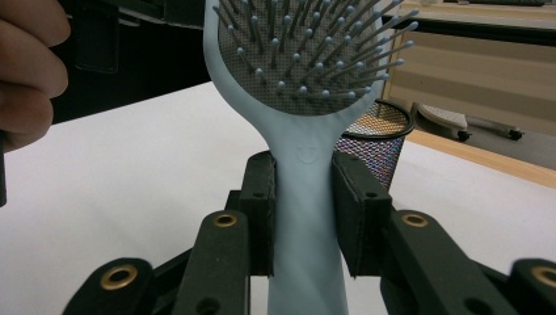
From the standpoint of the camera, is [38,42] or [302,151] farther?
[38,42]

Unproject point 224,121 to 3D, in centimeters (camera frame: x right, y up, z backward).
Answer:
(-8.3, 5.7, -45.4)

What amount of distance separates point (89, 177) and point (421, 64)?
1390mm

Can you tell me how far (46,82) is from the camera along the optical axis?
0.12m

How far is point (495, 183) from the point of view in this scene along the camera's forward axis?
0.33 meters

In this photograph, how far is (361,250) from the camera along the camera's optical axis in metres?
0.07

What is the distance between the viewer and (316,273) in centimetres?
8.1

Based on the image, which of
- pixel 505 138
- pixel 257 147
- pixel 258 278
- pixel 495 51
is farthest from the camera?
pixel 505 138

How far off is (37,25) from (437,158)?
1.330ft

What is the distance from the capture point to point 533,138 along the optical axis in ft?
5.72

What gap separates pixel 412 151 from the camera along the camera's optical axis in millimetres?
388

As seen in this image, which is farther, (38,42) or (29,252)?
(29,252)

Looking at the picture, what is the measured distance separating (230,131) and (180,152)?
8.4cm

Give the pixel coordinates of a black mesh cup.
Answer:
[377, 141]

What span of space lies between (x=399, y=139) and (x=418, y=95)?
4.345 feet

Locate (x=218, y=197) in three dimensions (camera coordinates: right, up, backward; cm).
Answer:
(-6.2, -4.2, -29.7)

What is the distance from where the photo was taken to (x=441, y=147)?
435 mm

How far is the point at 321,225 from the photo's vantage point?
83 mm
